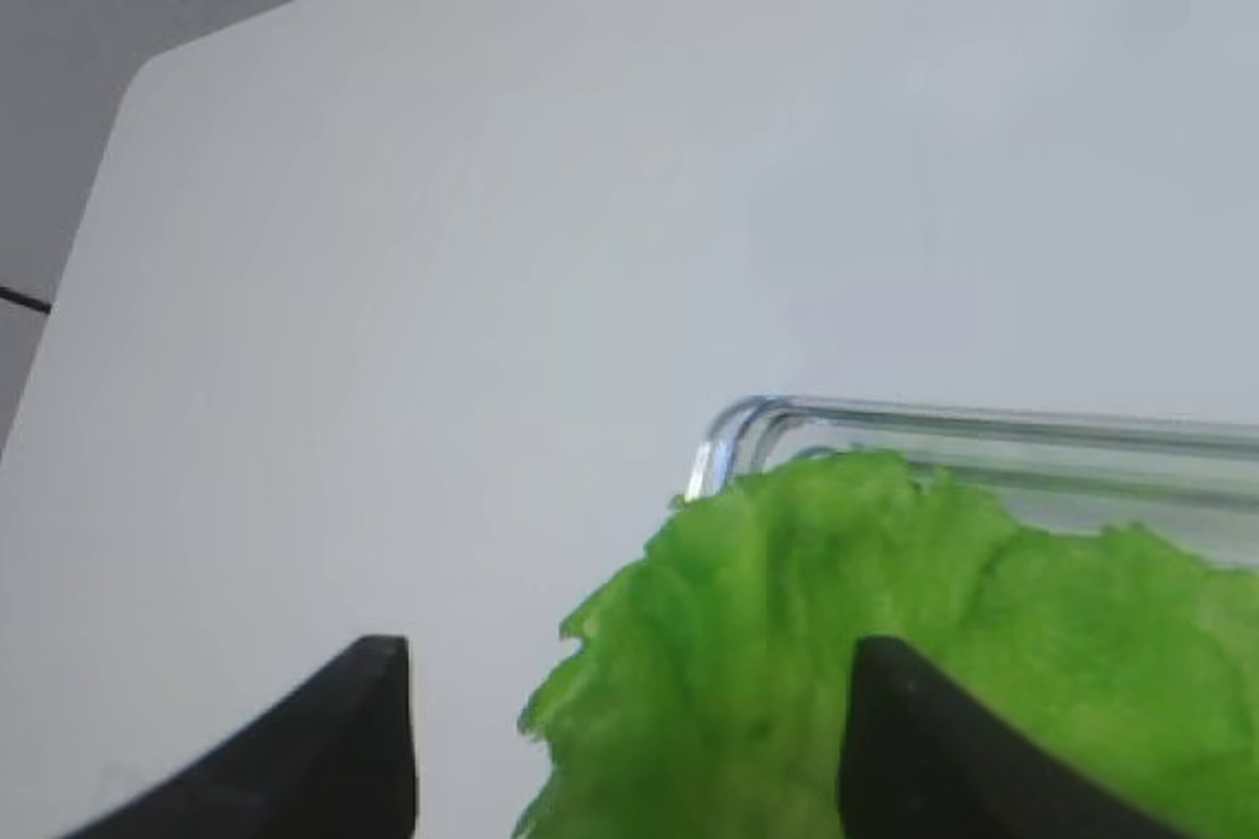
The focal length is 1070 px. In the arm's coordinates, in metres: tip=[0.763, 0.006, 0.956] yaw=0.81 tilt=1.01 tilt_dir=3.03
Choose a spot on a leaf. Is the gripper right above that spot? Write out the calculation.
Leaf: at (776, 685)
Going straight down, the gripper lands at: (1058, 793)
Error right in the picture ≈ -0.008 m
Error up in the picture ≈ 0.010 m
Picture right, in the arm's axes = (cos(yaw), sin(yaw)) = (cos(0.81), sin(0.81)) = (0.689, 0.724)
Picture up, in the arm's axes = (-sin(yaw), cos(yaw)) = (-0.724, 0.689)
Move = error right * picture right + error up * picture up = -0.008 * (0.689, 0.724) + 0.010 * (-0.724, 0.689) = (-0.013, 0.001) m
Goal = tip + move = (0.763, 0.006) + (-0.013, 0.001) = (0.750, 0.007) m
Distance to move = sqrt((-0.013)^2 + 0.001^2) = 0.013 m
Lined up (within 0.02 m)? 0.013 < 0.02, so yes
